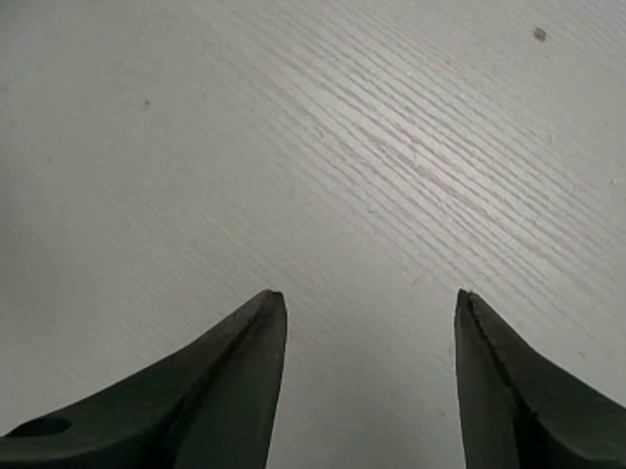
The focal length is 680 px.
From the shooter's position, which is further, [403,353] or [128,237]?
[128,237]

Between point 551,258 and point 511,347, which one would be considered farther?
point 551,258

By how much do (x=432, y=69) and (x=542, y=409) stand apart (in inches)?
9.81

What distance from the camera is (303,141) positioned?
0.317 metres

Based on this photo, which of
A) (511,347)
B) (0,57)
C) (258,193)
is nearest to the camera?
(511,347)

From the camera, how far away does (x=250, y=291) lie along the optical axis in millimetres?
316

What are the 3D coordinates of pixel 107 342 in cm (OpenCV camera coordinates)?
(-9.4, 5.0, 32.6)

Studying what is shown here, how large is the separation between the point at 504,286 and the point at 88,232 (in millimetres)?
195

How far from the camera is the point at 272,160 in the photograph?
319 mm

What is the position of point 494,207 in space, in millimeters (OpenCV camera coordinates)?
(83, -13, 301)

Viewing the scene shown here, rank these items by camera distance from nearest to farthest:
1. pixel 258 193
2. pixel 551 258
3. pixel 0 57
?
pixel 551 258 < pixel 258 193 < pixel 0 57

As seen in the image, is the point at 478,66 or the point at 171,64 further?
the point at 171,64

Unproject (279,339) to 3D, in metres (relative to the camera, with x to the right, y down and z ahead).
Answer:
(-0.007, 0.023, 0.150)

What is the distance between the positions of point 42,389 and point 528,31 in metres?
0.281

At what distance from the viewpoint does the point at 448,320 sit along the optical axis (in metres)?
0.301

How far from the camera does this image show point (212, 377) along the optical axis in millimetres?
99

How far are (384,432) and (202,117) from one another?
0.168m

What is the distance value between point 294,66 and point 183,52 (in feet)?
0.178

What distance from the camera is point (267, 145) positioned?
1.048ft

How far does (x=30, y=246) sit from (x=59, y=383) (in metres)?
0.066

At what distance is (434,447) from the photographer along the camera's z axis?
299mm

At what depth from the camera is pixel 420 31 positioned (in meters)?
0.311

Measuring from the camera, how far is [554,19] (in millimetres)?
302
